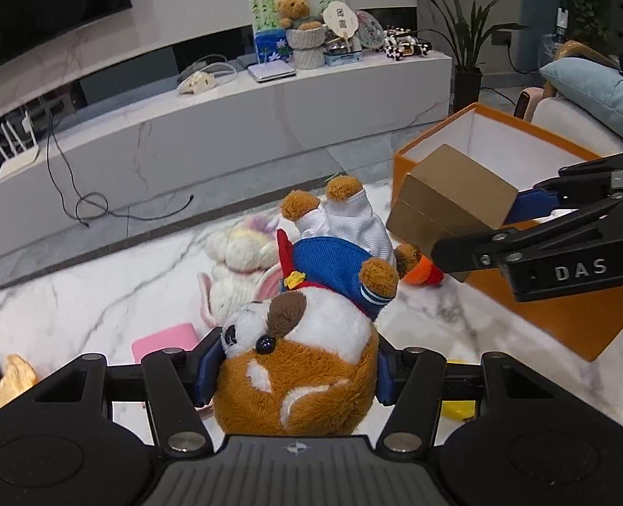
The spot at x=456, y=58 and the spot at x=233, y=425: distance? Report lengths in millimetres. 1826 mm
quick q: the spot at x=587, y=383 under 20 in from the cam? yes
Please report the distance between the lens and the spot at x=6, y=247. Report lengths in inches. 44.7 in
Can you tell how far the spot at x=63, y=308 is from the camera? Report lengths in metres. 0.412 m
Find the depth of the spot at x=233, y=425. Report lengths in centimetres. 10.5 cm
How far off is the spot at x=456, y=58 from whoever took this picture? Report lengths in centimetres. 147.4 cm
